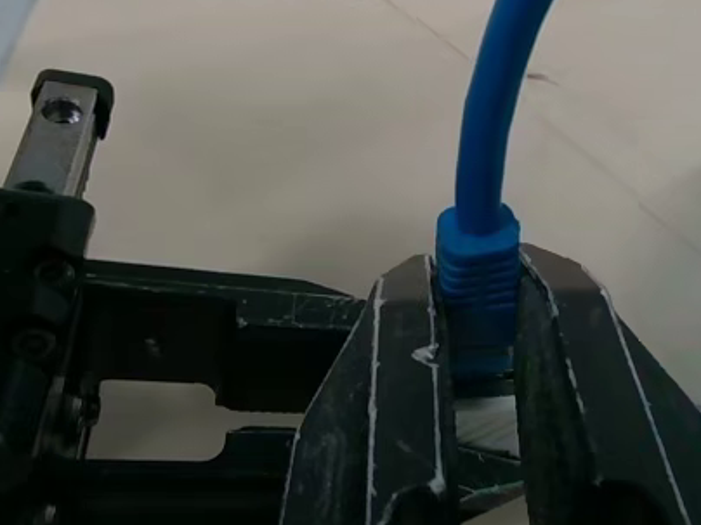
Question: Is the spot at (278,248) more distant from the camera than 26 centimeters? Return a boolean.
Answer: false

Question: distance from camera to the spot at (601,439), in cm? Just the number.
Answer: 6.1

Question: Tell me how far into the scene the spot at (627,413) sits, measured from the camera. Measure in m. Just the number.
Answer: 0.063

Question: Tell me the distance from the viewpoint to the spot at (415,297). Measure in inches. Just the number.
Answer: 3.2

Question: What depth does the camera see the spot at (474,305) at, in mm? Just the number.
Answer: 86

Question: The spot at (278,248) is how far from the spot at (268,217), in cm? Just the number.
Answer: 1.1

